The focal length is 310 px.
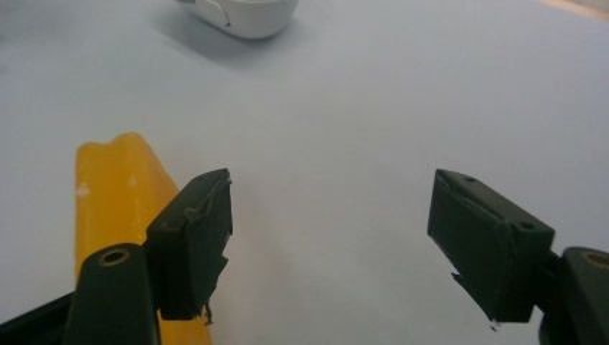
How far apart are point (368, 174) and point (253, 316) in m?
0.11

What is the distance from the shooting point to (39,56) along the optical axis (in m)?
0.28

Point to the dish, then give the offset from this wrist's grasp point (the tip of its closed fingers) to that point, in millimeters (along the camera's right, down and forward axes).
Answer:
(247, 16), offset (-54, -132, 138)

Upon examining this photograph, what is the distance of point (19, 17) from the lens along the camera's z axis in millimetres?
310

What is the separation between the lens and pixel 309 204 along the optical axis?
0.20m

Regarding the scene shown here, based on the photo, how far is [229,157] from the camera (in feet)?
0.73

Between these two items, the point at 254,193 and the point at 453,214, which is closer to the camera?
the point at 453,214

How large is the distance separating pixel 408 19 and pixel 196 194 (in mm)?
302

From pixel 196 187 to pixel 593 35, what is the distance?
15.24 inches

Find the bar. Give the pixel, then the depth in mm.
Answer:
(119, 189), 129 mm

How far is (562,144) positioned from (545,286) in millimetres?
215

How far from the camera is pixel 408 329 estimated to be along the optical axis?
165mm

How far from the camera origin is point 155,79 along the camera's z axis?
0.26 m

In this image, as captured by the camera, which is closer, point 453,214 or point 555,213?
point 453,214

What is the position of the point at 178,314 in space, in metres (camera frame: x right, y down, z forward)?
(-0.028, 0.032, 0.070)

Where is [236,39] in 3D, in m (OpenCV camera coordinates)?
(-0.063, -0.123, 0.290)

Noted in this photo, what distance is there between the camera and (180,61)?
275mm

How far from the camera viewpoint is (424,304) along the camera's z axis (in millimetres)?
172

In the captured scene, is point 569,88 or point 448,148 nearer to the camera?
point 448,148
